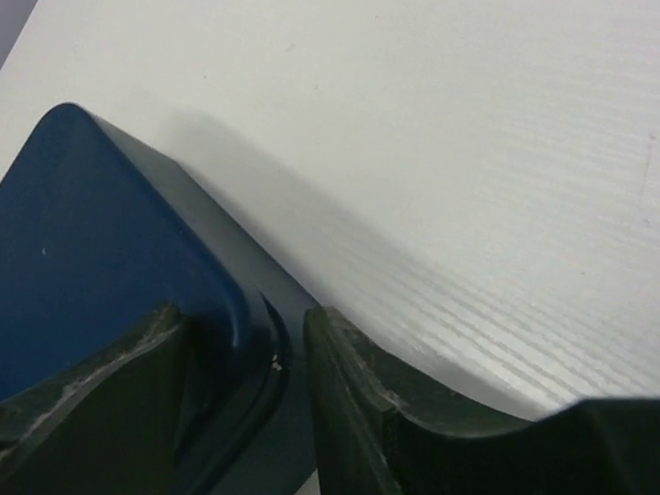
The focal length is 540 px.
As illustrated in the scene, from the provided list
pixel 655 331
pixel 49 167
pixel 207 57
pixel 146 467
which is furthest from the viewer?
pixel 207 57

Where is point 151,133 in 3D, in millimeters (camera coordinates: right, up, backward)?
(-101, 64, -293)

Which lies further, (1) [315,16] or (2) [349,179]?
(1) [315,16]

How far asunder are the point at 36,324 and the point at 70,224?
0.128ft

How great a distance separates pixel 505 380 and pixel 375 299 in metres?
0.050

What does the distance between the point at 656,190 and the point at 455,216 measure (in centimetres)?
5.7

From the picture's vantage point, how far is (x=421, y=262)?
193mm

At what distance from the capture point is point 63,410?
0.226 ft

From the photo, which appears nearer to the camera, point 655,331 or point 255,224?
point 655,331

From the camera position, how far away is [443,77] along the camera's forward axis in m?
0.211

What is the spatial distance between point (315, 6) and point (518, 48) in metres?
0.104

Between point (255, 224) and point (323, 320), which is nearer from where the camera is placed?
point (323, 320)

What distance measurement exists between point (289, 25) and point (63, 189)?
0.136 m

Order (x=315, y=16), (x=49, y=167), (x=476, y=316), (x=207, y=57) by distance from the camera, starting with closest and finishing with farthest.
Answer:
(x=476, y=316)
(x=49, y=167)
(x=315, y=16)
(x=207, y=57)

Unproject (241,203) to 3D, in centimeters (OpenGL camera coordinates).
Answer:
(-4.1, 2.0, -24.2)

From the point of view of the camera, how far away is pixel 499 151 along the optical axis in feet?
0.628

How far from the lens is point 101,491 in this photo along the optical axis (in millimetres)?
62

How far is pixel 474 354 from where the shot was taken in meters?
0.175

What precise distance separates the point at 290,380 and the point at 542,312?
0.260ft

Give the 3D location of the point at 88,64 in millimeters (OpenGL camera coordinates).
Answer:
(-168, 127, -352)

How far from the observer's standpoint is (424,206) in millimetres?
198

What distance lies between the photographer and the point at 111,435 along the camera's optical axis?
6.6 centimetres

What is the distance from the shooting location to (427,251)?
19.3 cm
